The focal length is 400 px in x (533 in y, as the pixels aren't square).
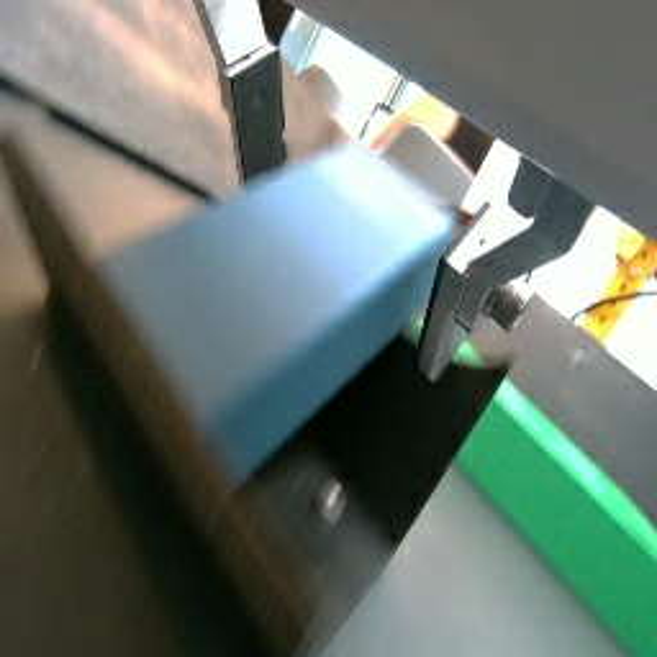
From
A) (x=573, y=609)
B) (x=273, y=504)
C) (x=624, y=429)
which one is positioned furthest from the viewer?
(x=624, y=429)

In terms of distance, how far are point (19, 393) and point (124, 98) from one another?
0.861 feet

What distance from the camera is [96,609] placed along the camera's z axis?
0.078 m

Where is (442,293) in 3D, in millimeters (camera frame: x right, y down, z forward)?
(35, -7, 115)

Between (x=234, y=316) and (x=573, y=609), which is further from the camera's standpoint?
(x=573, y=609)

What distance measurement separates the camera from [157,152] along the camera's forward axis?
329 mm

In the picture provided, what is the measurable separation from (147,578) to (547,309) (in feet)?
1.817

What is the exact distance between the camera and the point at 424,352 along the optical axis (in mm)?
129

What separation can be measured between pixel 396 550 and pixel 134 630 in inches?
3.89

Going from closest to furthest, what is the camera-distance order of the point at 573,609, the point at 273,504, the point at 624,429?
the point at 273,504
the point at 573,609
the point at 624,429

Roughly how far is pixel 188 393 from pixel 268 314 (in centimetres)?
2.5

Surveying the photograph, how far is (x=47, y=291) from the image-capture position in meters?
0.137

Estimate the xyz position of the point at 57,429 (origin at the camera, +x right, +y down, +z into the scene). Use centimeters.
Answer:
(-6.7, 1.9, 10.1)

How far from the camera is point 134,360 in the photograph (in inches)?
2.97

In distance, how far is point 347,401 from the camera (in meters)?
0.159

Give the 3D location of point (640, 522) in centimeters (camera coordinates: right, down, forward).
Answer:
(27.6, 12.6, 34.4)

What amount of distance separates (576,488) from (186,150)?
0.370 meters

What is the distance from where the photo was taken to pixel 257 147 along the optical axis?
0.496ft

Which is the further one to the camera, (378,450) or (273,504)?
(378,450)

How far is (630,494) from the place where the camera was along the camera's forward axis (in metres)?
0.455

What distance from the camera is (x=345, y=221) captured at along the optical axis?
4.90 inches

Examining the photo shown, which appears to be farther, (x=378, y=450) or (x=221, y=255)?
(x=378, y=450)

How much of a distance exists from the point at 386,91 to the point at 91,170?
2.227 meters
